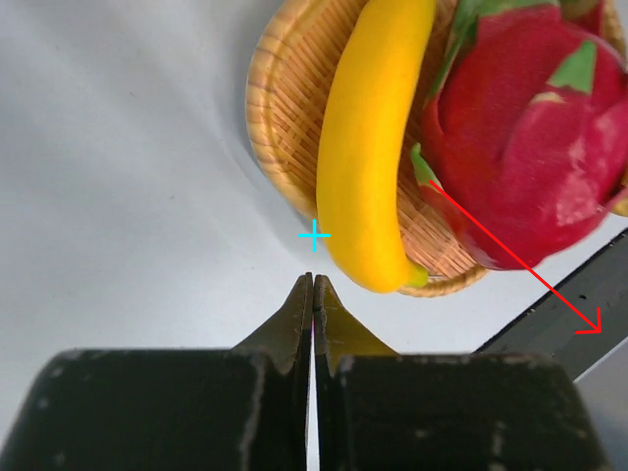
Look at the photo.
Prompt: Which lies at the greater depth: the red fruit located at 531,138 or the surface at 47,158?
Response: The surface at 47,158

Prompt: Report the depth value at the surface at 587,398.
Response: Approx. 402 mm

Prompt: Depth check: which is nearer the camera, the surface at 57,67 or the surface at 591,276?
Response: The surface at 57,67

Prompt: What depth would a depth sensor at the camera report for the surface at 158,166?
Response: Approx. 188 mm

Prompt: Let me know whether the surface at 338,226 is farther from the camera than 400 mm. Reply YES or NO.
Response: NO

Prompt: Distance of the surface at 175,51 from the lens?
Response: Approx. 172 mm

